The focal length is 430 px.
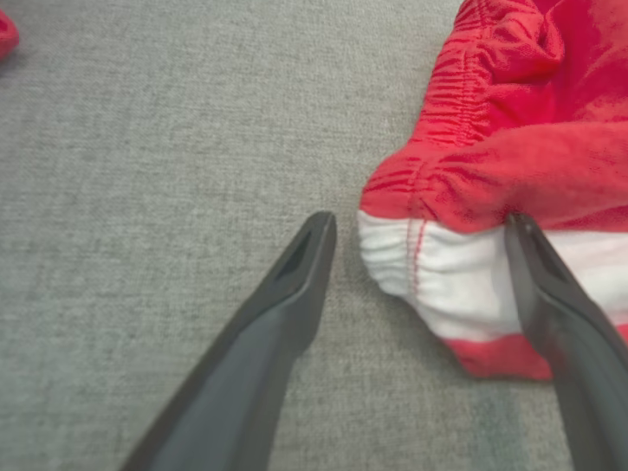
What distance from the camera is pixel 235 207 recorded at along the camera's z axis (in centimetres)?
12.1

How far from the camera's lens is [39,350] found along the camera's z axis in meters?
0.100

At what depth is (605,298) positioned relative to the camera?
0.092 meters

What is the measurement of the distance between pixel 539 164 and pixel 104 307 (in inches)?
4.09

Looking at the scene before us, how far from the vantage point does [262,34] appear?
168 millimetres

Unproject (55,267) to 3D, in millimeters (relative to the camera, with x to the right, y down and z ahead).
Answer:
(-58, 7, 110)

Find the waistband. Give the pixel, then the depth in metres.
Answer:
[460,112], 0.128 metres

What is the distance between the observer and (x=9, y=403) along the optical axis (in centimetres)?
9.5

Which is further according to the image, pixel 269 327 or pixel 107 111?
pixel 107 111

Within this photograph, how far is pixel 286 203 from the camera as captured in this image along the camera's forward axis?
0.123 metres

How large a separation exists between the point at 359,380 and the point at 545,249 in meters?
0.051

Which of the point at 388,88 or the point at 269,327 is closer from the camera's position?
the point at 269,327

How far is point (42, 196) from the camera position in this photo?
120mm

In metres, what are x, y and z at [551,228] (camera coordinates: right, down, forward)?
(0.062, -0.002, 0.101)

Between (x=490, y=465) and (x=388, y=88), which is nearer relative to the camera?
(x=490, y=465)

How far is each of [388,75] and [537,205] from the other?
91 mm

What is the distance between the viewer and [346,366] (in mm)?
100

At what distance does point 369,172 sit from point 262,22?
3.46 inches
